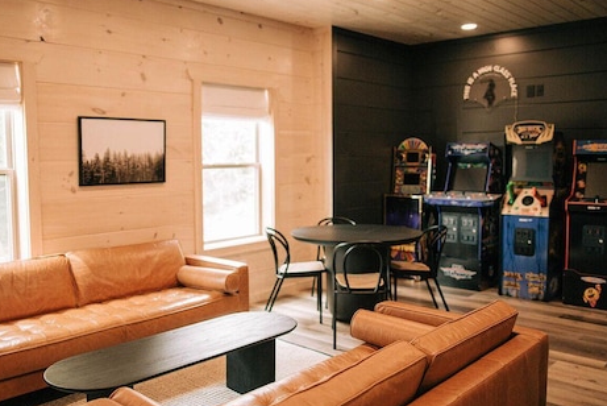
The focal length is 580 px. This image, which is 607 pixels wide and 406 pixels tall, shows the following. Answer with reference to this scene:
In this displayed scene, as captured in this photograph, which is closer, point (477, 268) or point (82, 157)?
point (82, 157)

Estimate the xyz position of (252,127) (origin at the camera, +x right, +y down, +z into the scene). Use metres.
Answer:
(-0.51, -0.75, 5.74)

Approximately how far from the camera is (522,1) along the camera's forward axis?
5.20 m

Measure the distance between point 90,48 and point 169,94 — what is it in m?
0.76

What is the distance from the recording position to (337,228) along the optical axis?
519 cm

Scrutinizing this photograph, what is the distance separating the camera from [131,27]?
450 cm

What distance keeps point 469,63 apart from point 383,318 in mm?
4704

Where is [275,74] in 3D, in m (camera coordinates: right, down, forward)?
(-0.28, -1.27, 5.72)

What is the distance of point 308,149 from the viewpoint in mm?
6133

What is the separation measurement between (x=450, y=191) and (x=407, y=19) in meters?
1.89

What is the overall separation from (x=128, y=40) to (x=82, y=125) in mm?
803

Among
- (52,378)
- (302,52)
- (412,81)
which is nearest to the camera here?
(52,378)

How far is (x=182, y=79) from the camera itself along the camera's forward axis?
16.0ft

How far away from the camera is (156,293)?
4.33 m

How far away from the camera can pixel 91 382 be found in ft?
8.18

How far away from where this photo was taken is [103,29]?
14.2 feet

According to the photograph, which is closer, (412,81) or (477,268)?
(477,268)

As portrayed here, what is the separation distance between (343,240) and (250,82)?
1897 mm

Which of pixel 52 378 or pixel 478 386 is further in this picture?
pixel 52 378

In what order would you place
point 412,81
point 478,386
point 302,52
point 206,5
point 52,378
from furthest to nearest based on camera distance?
1. point 412,81
2. point 302,52
3. point 206,5
4. point 52,378
5. point 478,386

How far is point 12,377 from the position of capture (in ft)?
10.2

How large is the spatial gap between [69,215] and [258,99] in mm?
2208

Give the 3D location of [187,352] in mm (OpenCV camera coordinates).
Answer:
(-581, 747, 2883)
